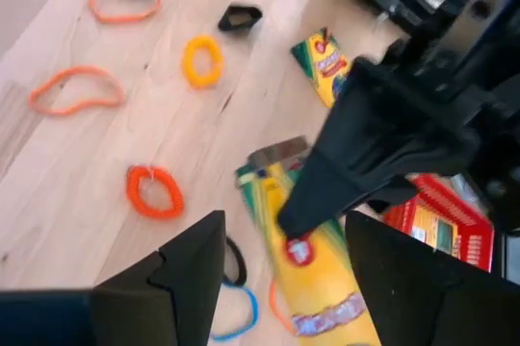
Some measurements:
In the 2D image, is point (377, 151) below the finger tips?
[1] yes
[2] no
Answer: 2
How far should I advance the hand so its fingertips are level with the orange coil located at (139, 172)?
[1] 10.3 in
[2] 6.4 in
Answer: 2
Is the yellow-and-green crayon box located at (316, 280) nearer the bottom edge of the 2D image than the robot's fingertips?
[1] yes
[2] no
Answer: 1
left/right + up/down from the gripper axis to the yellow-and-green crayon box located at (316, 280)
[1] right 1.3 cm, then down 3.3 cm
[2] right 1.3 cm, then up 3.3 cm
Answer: 1
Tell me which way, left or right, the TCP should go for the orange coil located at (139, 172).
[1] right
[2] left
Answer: 2
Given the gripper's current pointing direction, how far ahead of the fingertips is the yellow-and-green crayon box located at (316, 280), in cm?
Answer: 1.1 cm
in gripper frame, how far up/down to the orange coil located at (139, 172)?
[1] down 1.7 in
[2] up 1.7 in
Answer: 1
